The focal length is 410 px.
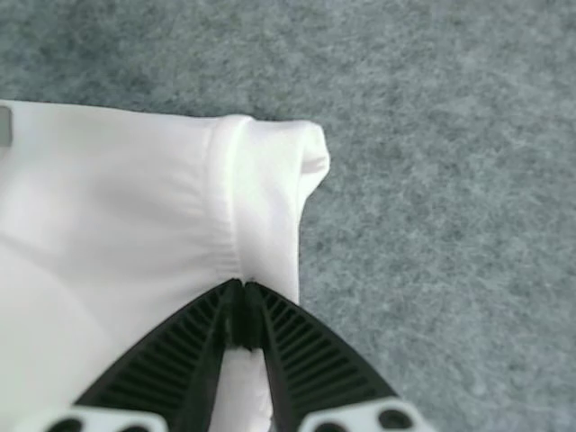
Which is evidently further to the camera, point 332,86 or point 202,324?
point 332,86

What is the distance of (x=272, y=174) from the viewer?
0.118m

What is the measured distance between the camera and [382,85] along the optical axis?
14.2 cm

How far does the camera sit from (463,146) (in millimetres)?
138

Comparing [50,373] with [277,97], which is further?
[277,97]

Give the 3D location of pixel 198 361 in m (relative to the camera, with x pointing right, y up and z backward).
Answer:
(-0.019, -0.033, -0.091)

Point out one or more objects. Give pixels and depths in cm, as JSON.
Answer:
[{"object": "white shirt", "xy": [117, 215], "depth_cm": 12.1}]

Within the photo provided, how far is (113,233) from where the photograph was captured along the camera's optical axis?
0.396 feet

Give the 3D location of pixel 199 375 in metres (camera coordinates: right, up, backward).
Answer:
(-0.018, -0.036, -0.089)

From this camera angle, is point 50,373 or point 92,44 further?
point 92,44

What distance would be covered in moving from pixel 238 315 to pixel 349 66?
0.301 ft

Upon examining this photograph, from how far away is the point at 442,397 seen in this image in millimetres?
121

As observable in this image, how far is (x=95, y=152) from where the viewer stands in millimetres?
124

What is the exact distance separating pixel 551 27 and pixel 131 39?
15.1 centimetres

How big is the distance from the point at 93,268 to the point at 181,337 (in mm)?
40

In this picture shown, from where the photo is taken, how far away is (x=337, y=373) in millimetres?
87

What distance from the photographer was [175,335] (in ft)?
0.319

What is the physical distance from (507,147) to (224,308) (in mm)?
107
